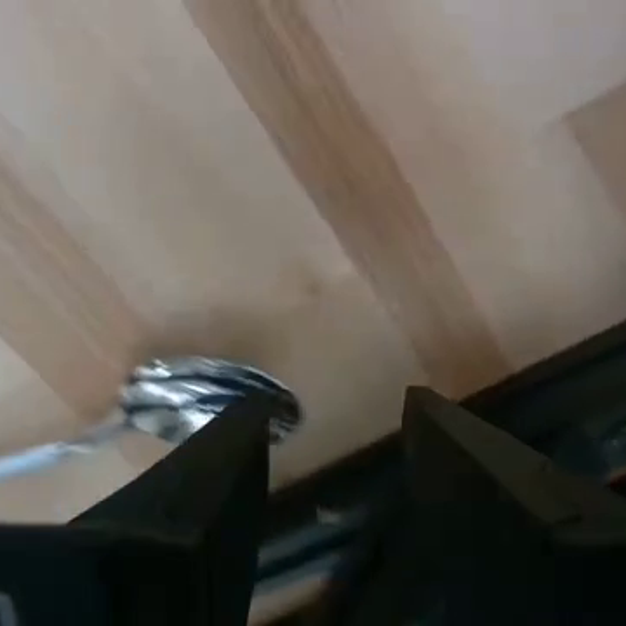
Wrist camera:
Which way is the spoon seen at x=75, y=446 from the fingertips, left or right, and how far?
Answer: Left by 83 millimetres.
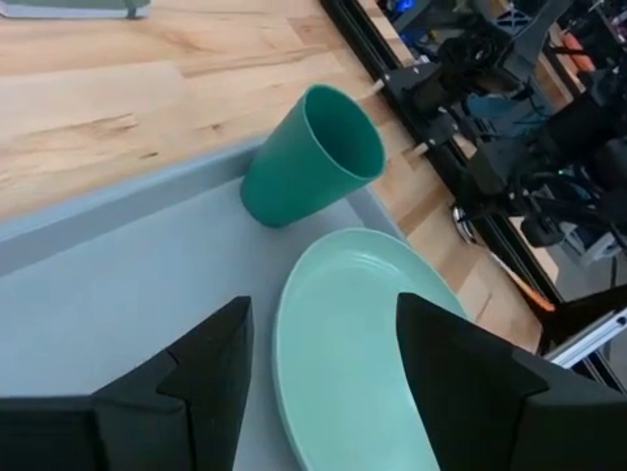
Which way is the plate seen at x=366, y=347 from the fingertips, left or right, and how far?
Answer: Right by 59 millimetres.
